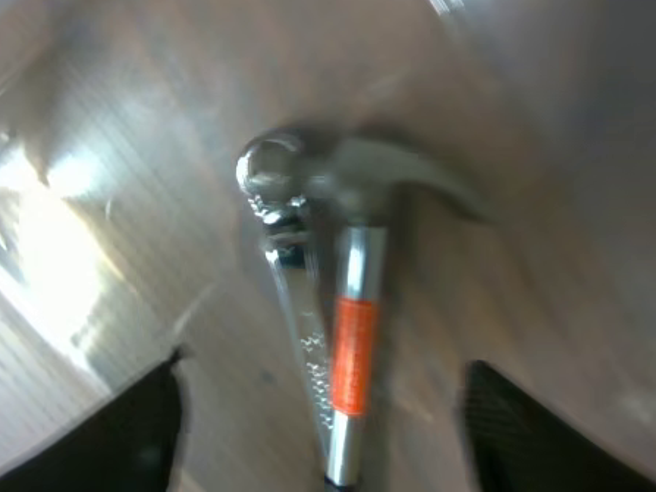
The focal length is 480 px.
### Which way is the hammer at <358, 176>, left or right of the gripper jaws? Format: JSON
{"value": "right"}

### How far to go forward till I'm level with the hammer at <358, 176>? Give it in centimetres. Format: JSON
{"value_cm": 5.7}

